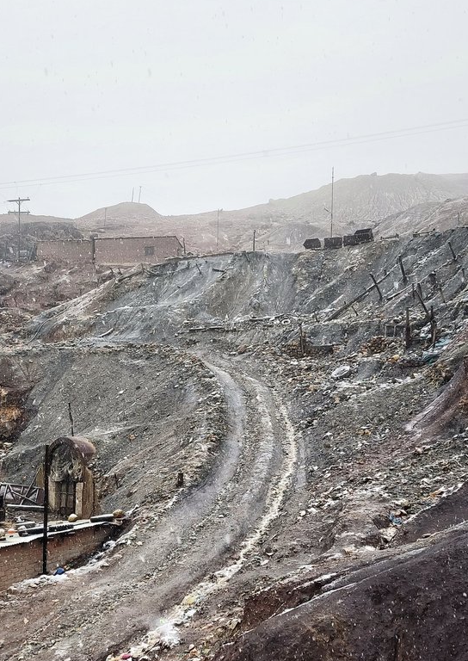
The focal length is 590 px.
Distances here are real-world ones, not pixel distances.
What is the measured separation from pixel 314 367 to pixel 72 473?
43.0ft

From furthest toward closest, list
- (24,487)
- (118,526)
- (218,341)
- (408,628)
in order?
(218,341) > (24,487) > (118,526) > (408,628)

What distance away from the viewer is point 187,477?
1833 cm

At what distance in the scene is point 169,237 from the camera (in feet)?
186

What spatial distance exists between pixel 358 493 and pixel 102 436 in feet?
41.9

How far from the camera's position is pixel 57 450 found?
2129cm

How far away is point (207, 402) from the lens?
2456 centimetres

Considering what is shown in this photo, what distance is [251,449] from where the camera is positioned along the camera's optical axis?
68.2ft

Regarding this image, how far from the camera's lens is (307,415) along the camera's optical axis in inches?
936

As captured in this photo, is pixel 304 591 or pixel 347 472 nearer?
pixel 304 591

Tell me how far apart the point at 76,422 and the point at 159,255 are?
103ft

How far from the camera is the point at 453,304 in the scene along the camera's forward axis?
28279 millimetres

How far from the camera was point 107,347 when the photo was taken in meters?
34.7

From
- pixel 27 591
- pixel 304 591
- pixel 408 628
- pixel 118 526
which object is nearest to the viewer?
pixel 408 628

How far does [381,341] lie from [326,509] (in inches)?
562

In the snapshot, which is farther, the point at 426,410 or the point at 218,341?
the point at 218,341

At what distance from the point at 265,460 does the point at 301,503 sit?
3.55 metres

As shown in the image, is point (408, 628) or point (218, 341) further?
point (218, 341)

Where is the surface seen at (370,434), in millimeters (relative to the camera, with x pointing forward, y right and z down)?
(19715, 4515, 3475)

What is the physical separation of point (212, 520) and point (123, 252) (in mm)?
45313

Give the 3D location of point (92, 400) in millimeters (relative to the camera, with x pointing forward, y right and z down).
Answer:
(29270, -7214, 3582)

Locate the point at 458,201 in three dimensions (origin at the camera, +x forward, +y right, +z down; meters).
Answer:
(69.86, 25.54, -14.62)

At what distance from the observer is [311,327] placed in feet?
110
